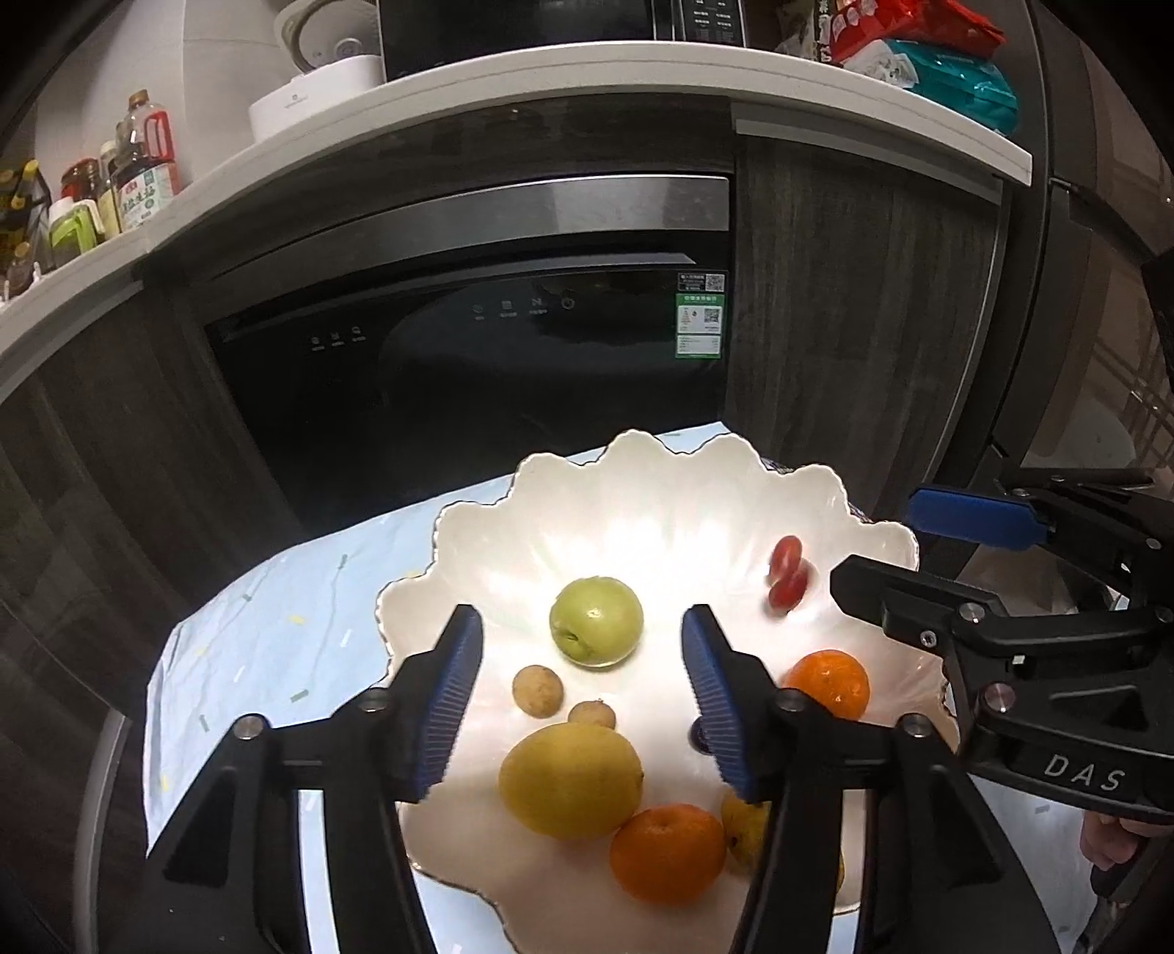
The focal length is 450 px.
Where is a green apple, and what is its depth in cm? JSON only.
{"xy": [596, 622], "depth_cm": 21.1}
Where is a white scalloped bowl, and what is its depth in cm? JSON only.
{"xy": [514, 507], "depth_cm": 26.3}
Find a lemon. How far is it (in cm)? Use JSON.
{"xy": [569, 780], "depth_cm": 14.6}
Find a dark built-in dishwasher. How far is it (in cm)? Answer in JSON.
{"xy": [470, 353], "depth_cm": 41.5}
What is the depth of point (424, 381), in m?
0.44
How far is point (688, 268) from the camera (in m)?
0.35
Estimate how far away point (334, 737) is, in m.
0.06
